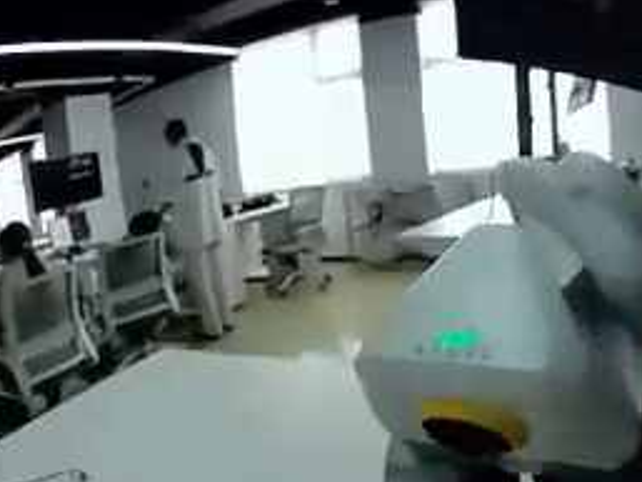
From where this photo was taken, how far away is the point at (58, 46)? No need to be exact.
about 399 cm

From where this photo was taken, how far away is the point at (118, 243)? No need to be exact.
about 306 cm

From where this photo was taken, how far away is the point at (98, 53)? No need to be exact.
about 539 cm

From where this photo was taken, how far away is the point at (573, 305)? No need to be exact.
about 11 cm

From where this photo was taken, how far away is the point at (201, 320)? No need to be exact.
about 384 cm

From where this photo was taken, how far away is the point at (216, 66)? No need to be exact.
about 607 cm

